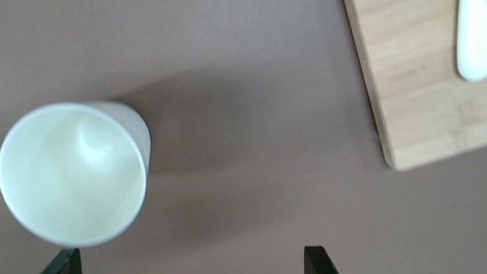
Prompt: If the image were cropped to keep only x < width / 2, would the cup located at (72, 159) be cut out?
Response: no

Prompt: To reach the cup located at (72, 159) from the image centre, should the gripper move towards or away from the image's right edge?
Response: away from

